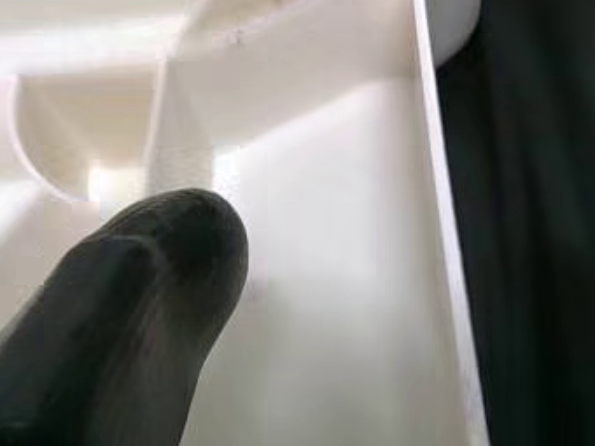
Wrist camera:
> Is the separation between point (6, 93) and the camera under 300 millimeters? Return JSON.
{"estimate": true}
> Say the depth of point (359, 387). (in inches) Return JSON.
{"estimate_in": 5.0}
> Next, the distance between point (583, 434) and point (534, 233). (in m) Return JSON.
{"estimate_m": 0.040}
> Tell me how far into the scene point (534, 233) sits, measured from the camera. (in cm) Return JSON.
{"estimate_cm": 13.9}
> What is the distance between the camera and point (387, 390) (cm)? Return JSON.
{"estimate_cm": 12.5}
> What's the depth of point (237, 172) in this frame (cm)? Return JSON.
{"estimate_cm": 16.0}
